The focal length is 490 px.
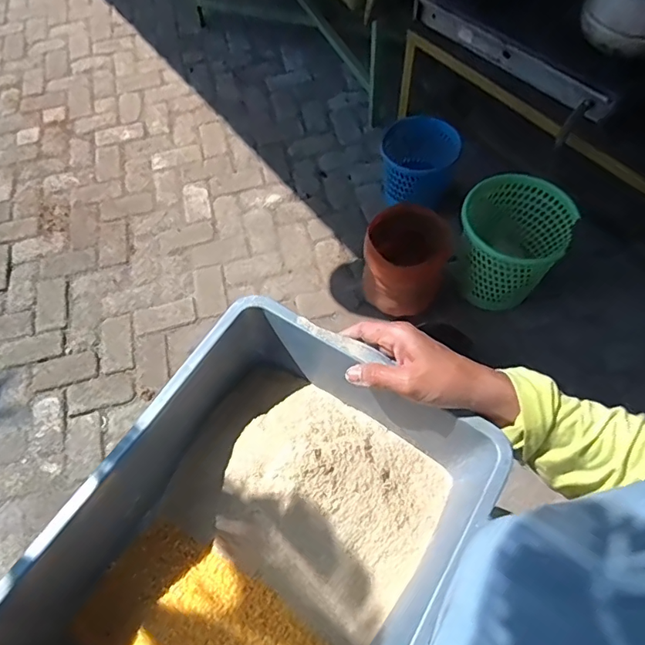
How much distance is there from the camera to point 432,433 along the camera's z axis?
444mm

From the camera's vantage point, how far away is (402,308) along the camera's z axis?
4.839 feet

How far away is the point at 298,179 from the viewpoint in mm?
1967

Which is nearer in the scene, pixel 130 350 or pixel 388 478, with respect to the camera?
pixel 388 478

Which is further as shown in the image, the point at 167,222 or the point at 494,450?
the point at 167,222

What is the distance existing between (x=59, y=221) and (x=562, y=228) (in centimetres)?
172.9

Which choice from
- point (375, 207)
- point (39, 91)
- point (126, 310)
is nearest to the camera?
point (126, 310)

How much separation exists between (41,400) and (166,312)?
0.461 meters

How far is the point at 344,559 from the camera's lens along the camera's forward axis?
40.2 cm

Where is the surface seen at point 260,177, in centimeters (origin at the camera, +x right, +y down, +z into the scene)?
(-23.5, -54.5, 188.5)

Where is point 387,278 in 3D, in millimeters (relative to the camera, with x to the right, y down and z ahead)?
(186, -123, 1412)

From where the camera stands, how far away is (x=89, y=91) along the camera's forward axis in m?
2.227

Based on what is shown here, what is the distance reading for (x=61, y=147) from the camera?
80.44 inches

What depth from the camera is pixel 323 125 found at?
2081 mm

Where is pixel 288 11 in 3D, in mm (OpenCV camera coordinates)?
(-155, -1424, 2333)

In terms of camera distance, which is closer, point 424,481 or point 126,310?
point 424,481

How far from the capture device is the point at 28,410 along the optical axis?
4.829 feet

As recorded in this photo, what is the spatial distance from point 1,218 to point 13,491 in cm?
107.4

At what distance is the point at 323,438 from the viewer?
0.432 m

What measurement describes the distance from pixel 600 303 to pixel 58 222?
75.71 inches

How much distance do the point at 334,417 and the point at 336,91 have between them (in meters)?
1.928

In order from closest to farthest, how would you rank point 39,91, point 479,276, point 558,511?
1. point 558,511
2. point 479,276
3. point 39,91

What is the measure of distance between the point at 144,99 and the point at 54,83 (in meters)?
0.494
